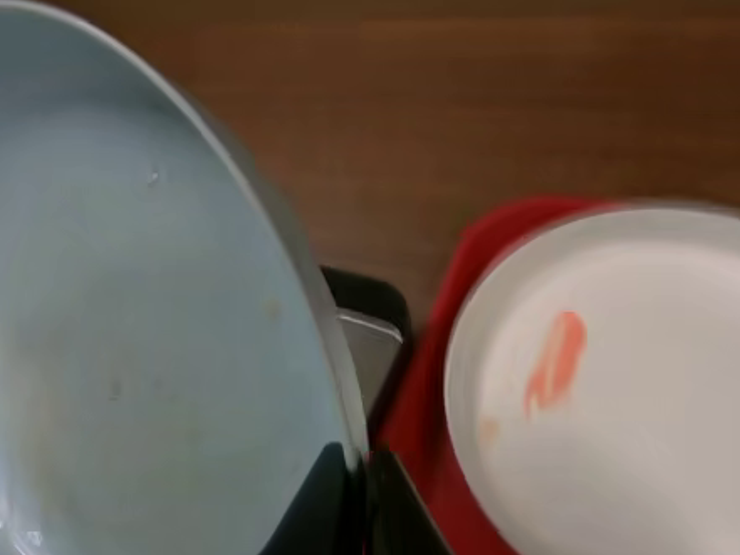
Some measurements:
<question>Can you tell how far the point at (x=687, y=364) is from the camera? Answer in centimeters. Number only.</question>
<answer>25.2</answer>
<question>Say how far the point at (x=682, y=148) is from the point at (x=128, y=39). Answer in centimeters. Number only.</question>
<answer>55.1</answer>
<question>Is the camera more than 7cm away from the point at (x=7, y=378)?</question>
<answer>Yes.</answer>
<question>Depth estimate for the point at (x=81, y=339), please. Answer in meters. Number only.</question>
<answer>0.123</answer>
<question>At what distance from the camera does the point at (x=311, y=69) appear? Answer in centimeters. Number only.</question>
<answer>45.8</answer>
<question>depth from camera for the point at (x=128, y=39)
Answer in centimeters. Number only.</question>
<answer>58.2</answer>
